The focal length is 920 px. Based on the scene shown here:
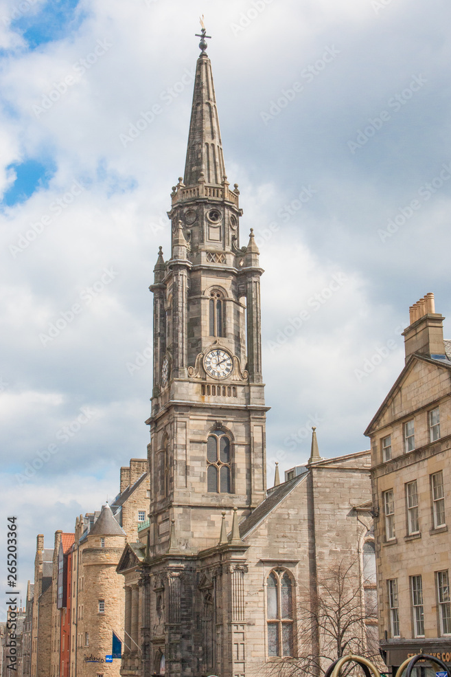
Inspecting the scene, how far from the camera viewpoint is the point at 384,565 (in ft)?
116

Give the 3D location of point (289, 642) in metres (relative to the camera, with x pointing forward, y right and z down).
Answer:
(47.27, 3.28, 15.63)

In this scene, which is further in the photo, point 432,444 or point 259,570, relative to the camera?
point 259,570

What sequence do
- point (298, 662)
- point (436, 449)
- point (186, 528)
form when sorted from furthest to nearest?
point (186, 528), point (298, 662), point (436, 449)

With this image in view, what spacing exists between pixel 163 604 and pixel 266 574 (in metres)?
9.02

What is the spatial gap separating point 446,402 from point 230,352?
2637 cm

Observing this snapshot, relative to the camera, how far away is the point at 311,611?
43702 mm

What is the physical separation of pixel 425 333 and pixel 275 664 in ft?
69.2

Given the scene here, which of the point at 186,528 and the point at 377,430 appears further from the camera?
the point at 186,528

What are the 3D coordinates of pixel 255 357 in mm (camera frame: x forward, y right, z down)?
(57189, 1878, 1152)

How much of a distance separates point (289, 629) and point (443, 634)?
60.5 feet

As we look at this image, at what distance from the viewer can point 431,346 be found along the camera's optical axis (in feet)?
111

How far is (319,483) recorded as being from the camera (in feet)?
165

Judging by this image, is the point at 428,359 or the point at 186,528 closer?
the point at 428,359

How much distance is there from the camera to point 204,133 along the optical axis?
203ft

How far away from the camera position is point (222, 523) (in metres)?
48.8

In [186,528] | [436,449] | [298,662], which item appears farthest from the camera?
[186,528]

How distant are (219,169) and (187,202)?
3511 millimetres

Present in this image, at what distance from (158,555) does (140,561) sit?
7.14 ft

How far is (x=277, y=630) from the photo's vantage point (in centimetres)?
4736

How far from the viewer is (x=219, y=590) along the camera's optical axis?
48.3 metres

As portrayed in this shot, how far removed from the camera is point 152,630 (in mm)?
55645

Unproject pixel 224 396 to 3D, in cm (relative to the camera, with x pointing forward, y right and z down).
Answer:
(5585, -4, 354)
